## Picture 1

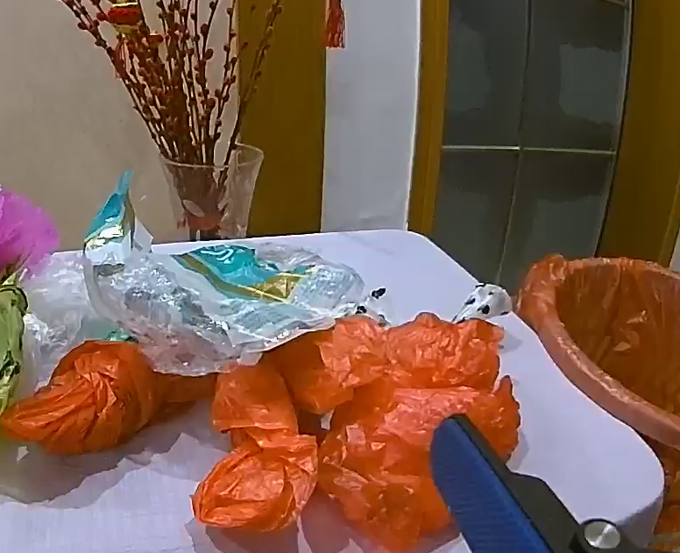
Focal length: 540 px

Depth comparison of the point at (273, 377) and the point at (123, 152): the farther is the point at (123, 152).
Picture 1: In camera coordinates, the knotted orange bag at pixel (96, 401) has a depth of 24 cm.
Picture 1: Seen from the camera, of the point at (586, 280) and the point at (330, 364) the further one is the point at (586, 280).
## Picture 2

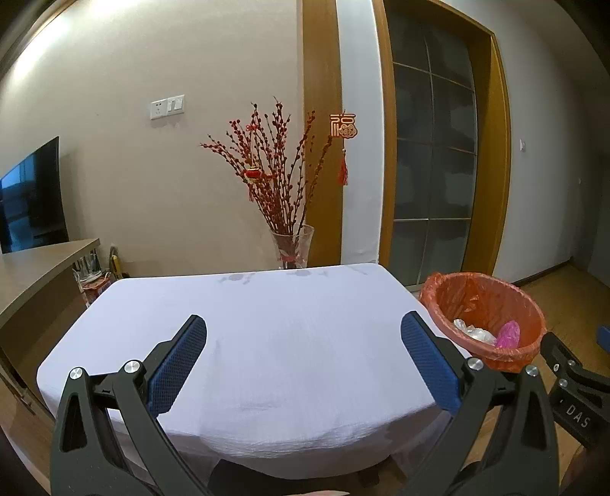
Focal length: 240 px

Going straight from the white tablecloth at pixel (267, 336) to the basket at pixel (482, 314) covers 51 cm.
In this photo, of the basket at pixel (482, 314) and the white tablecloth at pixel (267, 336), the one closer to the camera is the white tablecloth.
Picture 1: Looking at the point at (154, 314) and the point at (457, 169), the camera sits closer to the point at (154, 314).
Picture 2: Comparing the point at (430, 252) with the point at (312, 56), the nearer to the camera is the point at (312, 56).
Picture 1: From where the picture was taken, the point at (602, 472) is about 28 cm away.
